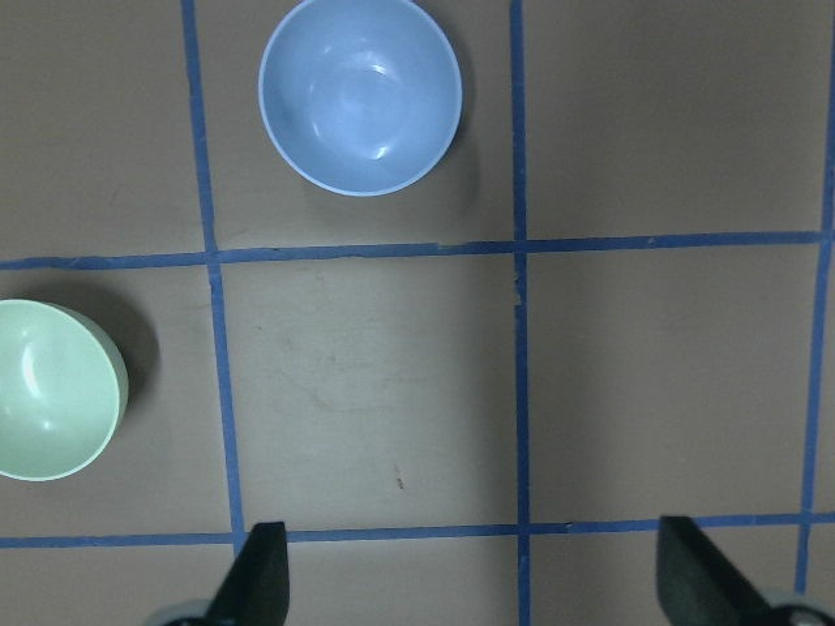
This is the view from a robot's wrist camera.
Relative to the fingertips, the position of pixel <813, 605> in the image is lower.
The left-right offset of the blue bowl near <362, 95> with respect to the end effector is 2in left.
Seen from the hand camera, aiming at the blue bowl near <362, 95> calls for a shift up.
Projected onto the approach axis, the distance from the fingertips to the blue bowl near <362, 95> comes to 12in.
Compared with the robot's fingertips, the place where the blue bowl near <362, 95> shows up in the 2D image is higher.
